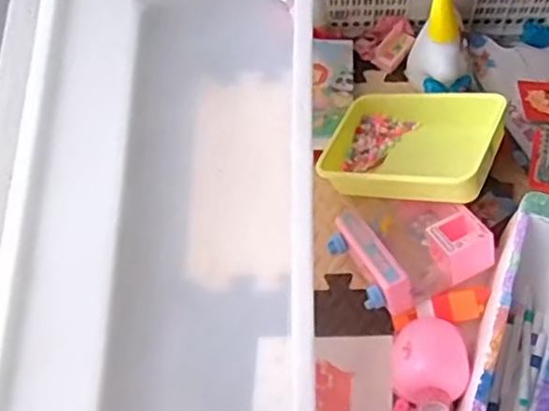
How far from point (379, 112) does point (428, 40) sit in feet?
0.34

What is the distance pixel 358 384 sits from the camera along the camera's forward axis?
697 millimetres

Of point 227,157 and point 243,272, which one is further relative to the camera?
point 227,157

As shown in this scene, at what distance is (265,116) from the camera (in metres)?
0.83

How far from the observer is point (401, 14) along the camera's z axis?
877 mm

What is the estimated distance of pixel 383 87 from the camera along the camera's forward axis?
873 millimetres

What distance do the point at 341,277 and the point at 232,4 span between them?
427 millimetres

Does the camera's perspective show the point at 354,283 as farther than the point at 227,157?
No

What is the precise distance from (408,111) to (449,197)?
0.16 metres

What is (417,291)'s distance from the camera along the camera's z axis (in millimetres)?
713

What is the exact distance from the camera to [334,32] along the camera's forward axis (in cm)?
90.9

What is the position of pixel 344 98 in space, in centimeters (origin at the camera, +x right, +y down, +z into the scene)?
(9.3, -13.6, 85.0)

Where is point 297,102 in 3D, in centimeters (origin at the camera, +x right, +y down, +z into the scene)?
(2.6, -10.0, 66.4)

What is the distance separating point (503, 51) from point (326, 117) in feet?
0.83

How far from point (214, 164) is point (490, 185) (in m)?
0.35

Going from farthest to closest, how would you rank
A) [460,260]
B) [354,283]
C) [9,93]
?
[9,93]
[354,283]
[460,260]

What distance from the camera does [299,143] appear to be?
0.64 metres

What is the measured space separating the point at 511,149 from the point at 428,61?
151 millimetres

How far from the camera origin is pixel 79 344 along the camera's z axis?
934mm

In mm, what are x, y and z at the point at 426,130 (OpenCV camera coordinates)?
(187, -90, 796)

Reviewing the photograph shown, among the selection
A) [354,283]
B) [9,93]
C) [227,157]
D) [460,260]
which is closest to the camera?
[460,260]

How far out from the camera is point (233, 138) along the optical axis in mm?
851
